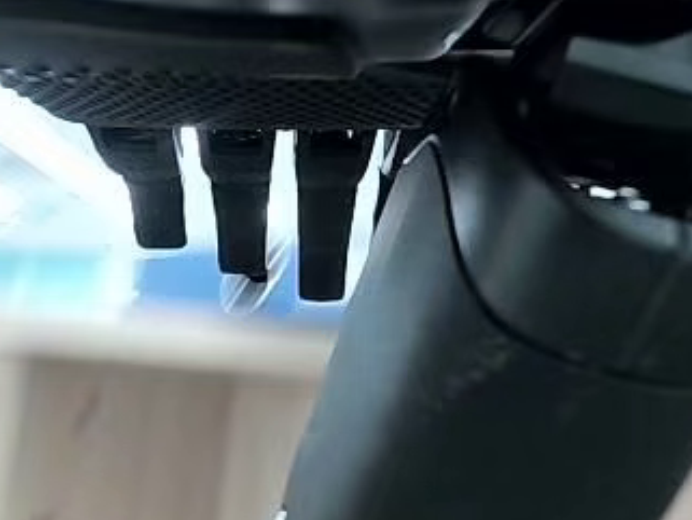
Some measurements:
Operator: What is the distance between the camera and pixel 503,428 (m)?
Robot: Roughly 0.061 metres.
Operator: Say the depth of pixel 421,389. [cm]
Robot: Its depth is about 6.3 centimetres.
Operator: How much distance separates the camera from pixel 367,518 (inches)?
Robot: It's about 2.8 inches away.
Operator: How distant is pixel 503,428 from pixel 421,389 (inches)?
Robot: About 0.3 inches.
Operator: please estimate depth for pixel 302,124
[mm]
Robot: Looks like 86 millimetres.
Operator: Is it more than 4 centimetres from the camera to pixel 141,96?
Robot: yes
